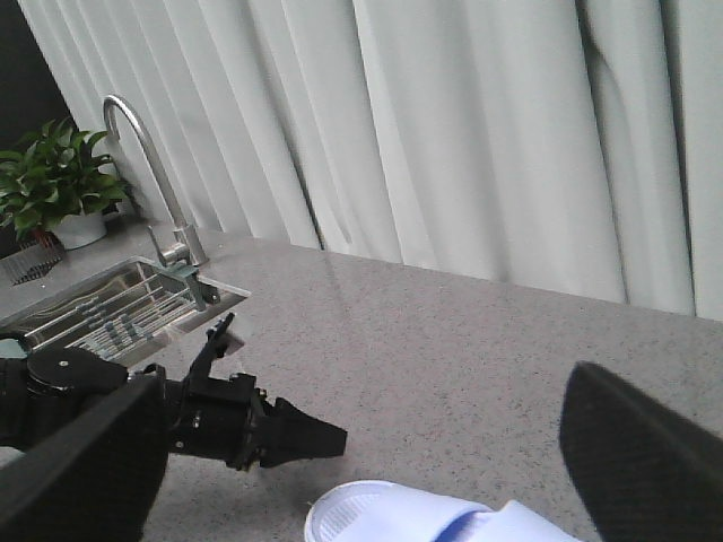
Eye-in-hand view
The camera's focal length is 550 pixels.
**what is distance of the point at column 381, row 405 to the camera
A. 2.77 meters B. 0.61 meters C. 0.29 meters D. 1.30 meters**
B

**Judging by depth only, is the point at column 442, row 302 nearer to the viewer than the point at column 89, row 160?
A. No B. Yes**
B

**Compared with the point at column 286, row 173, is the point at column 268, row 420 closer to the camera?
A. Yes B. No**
A

